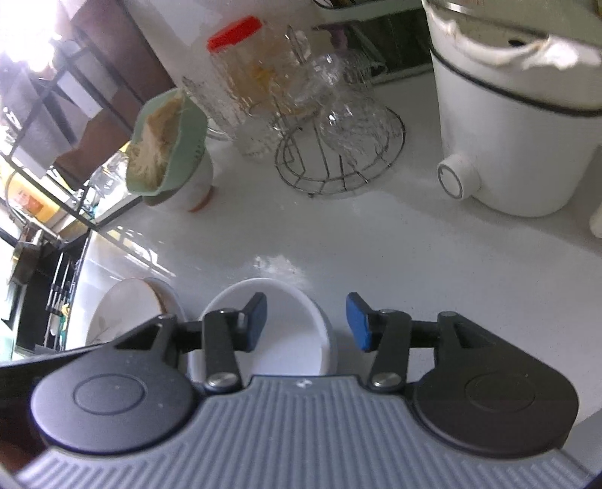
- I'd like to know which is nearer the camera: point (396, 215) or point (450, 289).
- Point (450, 289)
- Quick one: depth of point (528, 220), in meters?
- 0.198 m
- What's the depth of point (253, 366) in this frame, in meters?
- 0.197 m
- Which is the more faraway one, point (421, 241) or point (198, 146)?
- Point (198, 146)
